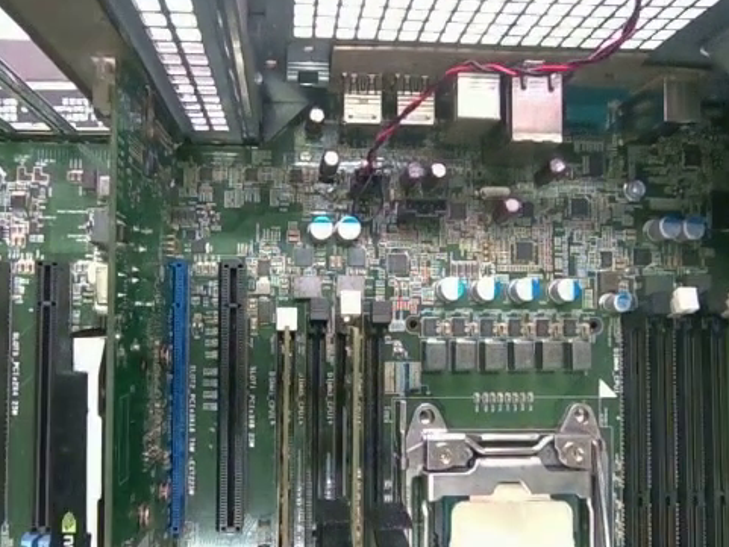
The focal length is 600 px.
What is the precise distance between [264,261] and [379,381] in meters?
0.058

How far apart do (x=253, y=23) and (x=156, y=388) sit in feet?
0.354

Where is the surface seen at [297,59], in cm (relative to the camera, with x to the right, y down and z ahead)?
(-2.1, -6.6, 18.9)

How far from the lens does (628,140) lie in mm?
228

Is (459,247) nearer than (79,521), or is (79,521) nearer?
(79,521)

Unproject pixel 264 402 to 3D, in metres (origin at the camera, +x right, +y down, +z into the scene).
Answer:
(-0.035, 0.045, 0.205)

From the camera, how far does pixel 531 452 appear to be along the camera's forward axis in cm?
21.0

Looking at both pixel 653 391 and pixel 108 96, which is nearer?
pixel 108 96

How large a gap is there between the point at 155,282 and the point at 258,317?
0.046 m

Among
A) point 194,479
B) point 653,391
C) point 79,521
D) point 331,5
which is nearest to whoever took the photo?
point 79,521

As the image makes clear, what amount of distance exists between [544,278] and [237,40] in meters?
0.137

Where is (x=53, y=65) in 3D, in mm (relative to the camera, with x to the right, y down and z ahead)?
(-79, -53, 149)

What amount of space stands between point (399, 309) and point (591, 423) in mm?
80

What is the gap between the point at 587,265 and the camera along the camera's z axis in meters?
0.224

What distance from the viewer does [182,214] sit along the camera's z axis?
0.208 m

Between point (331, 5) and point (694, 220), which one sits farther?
point (694, 220)

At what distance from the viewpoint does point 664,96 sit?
0.680 ft

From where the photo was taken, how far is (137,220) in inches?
5.93

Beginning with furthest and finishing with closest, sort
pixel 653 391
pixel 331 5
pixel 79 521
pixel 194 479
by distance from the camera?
pixel 653 391, pixel 194 479, pixel 331 5, pixel 79 521

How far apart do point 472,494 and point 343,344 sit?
0.068 meters

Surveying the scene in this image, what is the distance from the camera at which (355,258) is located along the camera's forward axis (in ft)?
0.701

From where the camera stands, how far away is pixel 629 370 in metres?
0.222

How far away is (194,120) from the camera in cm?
18.7
